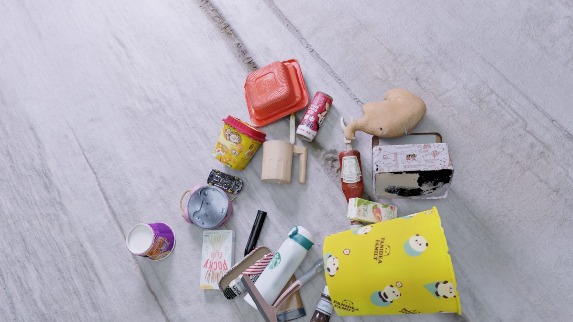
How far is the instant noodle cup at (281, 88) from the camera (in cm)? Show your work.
Edges: (246, 103), (304, 80)
Physical size ≈ 17.5 cm
Size in pixels = sqrt((304 - 246)^2 + (103 - 80)^2) = 62 px
Focal length ≈ 410 px
Depth = focal length * physical size / size in pixels = 410 * 17.5 / 62 = 115.7 cm
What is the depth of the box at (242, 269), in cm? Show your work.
Edges: (223, 295), (269, 249)
Physical size ≈ 16.8 cm
Size in pixels = sqrt((269 - 223)^2 + (295 - 249)^2) = 65 px
Depth = focal length * physical size / size in pixels = 410 * 16.8 / 65 = 106.0 cm
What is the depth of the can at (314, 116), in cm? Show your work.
Edges: (326, 93), (302, 139)
Physical size ≈ 14.1 cm
Size in pixels = sqrt((326 - 302)^2 + (139 - 93)^2) = 52 px
Depth = focal length * physical size / size in pixels = 410 * 14.1 / 52 = 111.2 cm
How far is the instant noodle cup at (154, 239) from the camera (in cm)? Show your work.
Edges: (126, 241), (176, 241)
Physical size ≈ 13.7 cm
Size in pixels = 176 - 126 = 50 px
Depth = focal length * physical size / size in pixels = 410 * 13.7 / 50 = 112.3 cm
